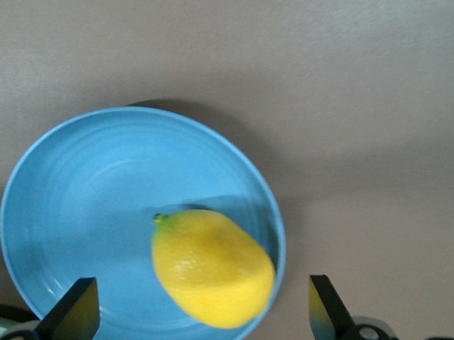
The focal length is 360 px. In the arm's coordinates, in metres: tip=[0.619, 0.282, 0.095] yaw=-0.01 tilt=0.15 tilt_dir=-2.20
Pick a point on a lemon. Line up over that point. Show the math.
Lemon: pixel (212, 269)
Spot straight below the gripper: (217, 228)
Offset right in the picture ≈ -0.001 m
Offset up in the picture ≈ -0.017 m
Picture right, in the arm's axes = (cos(yaw), sin(yaw)) = (cos(-0.01), sin(-0.01)) = (1.000, -0.010)
Picture up, in the arm's axes = (-sin(yaw), cos(yaw)) = (0.010, 1.000)
Move = offset right × picture right + offset up × picture up = -0.001 × (1.000, -0.010) + (-0.017) × (0.010, 1.000) = (-0.001, -0.017) m
Goal = tip + move = (0.619, 0.282) + (-0.001, -0.017) = (0.618, 0.265) m
Length of the move = √((-0.001)² + (-0.017)²) = 0.017 m
Lined up before the move (within 0.02 m)? 0.017 < 0.02, so yes
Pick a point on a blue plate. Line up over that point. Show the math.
Blue plate: pixel (87, 206)
Spot straight below the gripper: (217, 228)
Offset right in the picture ≈ -0.098 m
Offset up in the picture ≈ -0.002 m
Picture right, in the arm's axes = (cos(yaw), sin(yaw)) = (cos(-0.01), sin(-0.01)) = (1.000, -0.010)
Picture up, in the arm's axes = (-sin(yaw), cos(yaw)) = (0.010, 1.000)
Move = offset right × picture right + offset up × picture up = -0.098 × (1.000, -0.010) + (-0.002) × (0.010, 1.000) = (-0.098, -0.001) m
Goal = tip + move = (0.619, 0.282) + (-0.098, -0.001) = (0.521, 0.281) m
Length of the move = √((-0.098)² + (-0.001)²) = 0.098 m
Lined up before the move (within 0.02 m)? 0.098 ≥ 0.02, so no
